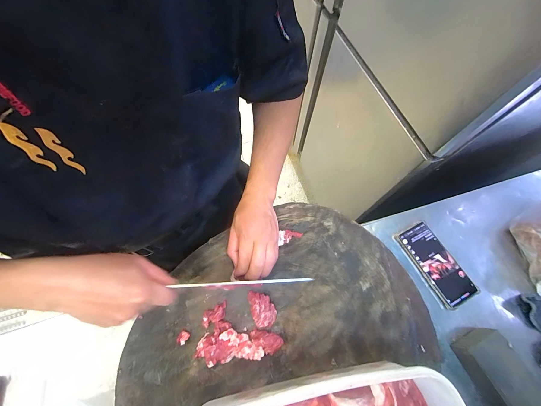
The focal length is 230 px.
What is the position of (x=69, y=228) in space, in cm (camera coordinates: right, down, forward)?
(-20.3, 2.6, 23.3)

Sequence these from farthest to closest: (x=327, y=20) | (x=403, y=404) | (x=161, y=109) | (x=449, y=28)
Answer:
(x=327, y=20)
(x=449, y=28)
(x=403, y=404)
(x=161, y=109)

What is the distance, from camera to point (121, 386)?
1.046 feet

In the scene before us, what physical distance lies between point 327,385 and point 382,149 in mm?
598

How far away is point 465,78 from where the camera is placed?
0.443 meters

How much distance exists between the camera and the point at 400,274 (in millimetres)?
386

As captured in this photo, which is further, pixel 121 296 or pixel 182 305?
pixel 182 305

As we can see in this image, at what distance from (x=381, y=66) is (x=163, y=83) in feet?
1.954

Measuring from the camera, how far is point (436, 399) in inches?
10.73

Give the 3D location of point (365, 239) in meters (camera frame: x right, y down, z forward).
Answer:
(0.170, 0.065, 0.410)

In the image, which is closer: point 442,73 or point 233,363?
point 233,363

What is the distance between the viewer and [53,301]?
8.99 inches

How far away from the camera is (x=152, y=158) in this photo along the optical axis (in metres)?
0.247

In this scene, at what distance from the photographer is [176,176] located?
0.908ft

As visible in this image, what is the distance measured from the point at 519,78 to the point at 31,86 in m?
0.588

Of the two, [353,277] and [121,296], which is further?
[353,277]

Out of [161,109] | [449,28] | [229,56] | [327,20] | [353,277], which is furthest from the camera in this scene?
[327,20]

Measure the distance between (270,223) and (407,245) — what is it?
0.314 m

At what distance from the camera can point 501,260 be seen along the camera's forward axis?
1.623 ft

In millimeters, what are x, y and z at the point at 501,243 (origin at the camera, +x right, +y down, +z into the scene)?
(513, 90, 512)

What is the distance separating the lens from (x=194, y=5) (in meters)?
0.195

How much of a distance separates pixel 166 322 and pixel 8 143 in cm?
29.5

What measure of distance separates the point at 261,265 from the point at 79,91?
0.274 m
